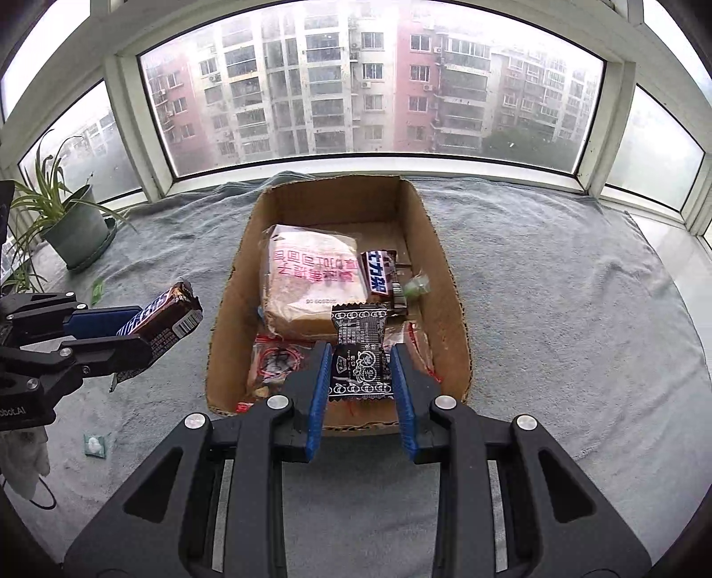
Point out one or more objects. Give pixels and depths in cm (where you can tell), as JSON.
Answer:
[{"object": "bagged cake", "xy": [312, 280], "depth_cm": 21.1}, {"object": "potted plant", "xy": [76, 227]}, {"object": "bar", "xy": [165, 316]}, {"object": "small white-and-green packet", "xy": [96, 445]}, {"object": "small black-and-white snack packet", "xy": [361, 356], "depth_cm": 11.6}, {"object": "box", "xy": [450, 285], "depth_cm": 19.2}]

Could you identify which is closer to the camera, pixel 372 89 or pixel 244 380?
pixel 244 380

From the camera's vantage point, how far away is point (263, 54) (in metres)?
0.28

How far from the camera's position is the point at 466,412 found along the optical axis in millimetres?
72

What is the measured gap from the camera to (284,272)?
0.21 metres

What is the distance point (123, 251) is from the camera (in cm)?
33.4

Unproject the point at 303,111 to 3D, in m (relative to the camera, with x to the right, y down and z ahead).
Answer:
(-0.086, -0.265, 0.366)

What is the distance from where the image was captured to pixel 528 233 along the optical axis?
0.32m

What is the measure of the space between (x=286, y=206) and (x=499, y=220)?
0.28 m

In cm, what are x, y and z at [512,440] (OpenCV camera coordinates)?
(4.5, 4.6, 6.0)

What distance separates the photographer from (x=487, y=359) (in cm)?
21.3

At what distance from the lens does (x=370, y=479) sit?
15.6 cm

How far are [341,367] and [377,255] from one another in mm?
163

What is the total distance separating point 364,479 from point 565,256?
1.158ft

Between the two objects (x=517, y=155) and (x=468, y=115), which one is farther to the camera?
(x=517, y=155)

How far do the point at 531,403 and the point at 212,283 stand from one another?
343 millimetres

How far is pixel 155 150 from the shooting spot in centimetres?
35.5

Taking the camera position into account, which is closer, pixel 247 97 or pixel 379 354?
pixel 379 354
